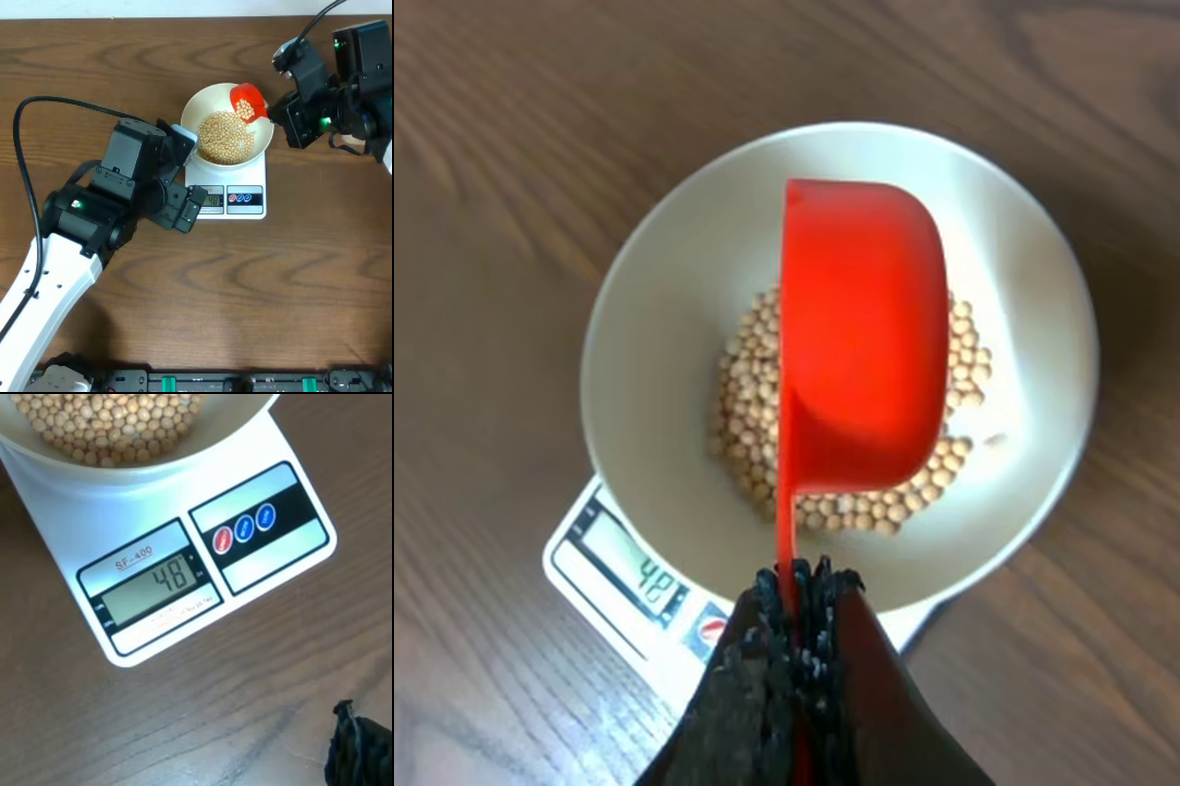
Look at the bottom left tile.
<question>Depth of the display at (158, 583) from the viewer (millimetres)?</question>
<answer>272 mm from the camera.</answer>
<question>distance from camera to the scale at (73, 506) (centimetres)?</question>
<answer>26 cm or so.</answer>
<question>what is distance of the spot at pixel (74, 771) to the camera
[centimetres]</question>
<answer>It's about 27 cm away.</answer>
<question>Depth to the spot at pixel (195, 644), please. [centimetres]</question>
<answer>The depth is 29 cm.</answer>
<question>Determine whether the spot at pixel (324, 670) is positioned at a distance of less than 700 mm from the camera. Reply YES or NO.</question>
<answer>YES.</answer>
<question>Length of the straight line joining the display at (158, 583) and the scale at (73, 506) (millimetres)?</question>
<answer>Close to 65 mm.</answer>
